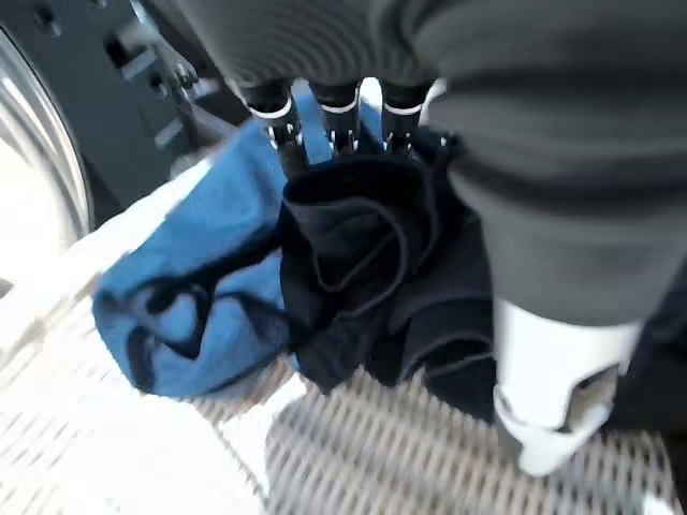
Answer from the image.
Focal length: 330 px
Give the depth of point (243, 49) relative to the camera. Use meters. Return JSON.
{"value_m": 0.070}

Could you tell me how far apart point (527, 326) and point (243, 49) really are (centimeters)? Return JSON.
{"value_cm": 8.1}

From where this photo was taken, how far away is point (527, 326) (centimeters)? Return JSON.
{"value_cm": 6.8}

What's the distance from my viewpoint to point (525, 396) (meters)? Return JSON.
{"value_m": 0.078}

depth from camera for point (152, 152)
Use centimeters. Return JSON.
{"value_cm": 26.2}

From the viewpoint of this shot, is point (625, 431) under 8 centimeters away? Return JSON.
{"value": false}

